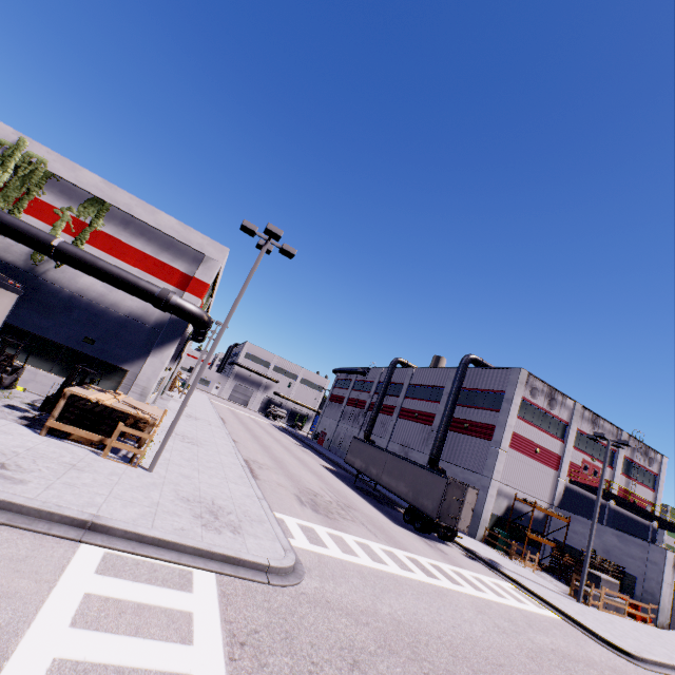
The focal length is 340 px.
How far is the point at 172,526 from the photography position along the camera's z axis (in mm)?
8586

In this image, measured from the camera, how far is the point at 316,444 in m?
57.5

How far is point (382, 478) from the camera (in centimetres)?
2800

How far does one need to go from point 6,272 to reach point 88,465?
1238 cm

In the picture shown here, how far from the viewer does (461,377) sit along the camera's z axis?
3431 cm

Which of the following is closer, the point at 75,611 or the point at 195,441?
the point at 75,611

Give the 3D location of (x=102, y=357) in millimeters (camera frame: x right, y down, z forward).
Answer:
(-12059, 1003, 17344)

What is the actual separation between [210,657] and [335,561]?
6.83m

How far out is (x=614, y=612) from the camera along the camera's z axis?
808 inches

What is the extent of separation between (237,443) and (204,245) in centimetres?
1568

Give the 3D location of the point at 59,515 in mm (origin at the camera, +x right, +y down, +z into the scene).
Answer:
(-5883, 3762, 7145)

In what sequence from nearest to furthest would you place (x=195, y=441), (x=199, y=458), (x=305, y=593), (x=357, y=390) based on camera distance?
(x=305, y=593) < (x=199, y=458) < (x=195, y=441) < (x=357, y=390)

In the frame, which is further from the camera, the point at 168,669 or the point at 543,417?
the point at 543,417

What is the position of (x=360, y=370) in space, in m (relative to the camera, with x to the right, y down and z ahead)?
(3.82, 5.60, 56.91)

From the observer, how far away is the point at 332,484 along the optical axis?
2639 cm

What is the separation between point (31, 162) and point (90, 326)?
28.0ft

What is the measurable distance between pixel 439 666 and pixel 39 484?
10.3 meters

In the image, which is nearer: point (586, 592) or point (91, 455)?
point (91, 455)

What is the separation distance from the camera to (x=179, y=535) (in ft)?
27.3

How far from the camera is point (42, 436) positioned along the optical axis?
35.8 ft

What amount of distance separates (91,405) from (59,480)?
14.8 feet

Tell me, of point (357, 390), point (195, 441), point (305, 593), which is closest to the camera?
point (305, 593)

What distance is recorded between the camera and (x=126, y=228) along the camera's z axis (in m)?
18.2
